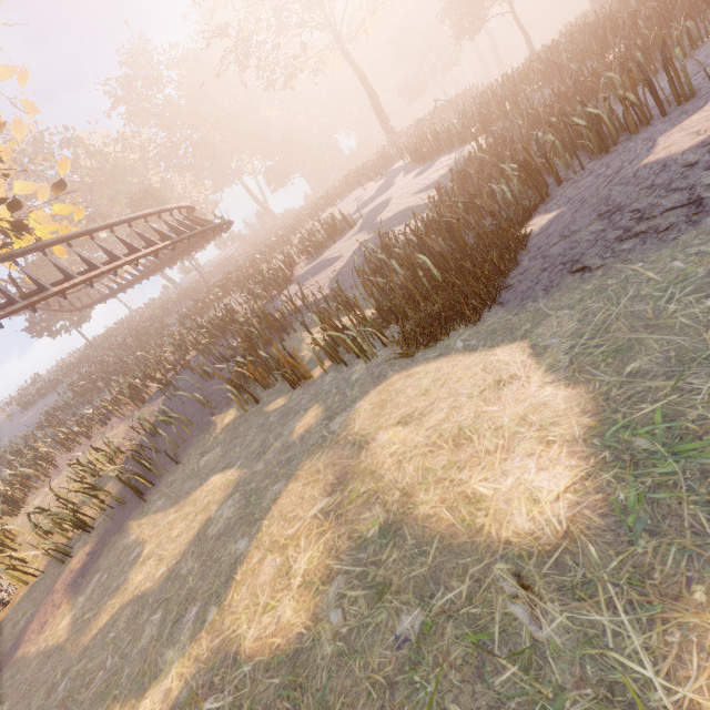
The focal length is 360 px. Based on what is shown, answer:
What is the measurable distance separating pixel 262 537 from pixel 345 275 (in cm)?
1042

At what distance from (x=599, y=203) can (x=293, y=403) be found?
6.92m

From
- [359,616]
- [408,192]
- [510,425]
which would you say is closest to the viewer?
[359,616]

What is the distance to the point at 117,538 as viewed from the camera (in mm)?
8281

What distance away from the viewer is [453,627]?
213cm

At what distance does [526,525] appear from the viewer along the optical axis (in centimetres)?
234

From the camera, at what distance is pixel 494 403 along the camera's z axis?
354 centimetres

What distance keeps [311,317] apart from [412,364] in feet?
23.1

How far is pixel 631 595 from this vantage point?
5.66 feet

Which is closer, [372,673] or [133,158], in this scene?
[372,673]

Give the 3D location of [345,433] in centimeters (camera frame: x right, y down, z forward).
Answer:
(-14, 115, 520)

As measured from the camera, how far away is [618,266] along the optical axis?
402cm

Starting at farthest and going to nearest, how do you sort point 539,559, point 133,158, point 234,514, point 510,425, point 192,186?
point 192,186 → point 133,158 → point 234,514 → point 510,425 → point 539,559

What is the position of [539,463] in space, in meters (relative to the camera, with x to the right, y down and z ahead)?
(1.38, 0.81, 2.65)

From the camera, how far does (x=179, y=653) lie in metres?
3.64

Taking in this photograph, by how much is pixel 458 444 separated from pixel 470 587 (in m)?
1.33

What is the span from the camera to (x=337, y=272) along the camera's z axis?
14.1m

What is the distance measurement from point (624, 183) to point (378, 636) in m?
7.18

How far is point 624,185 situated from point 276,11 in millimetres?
29437

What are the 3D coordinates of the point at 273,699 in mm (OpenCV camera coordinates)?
(-582, 2460, 2535)

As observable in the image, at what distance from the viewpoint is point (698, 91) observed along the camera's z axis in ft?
23.0

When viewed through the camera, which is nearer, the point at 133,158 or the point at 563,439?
the point at 563,439

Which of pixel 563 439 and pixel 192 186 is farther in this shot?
pixel 192 186
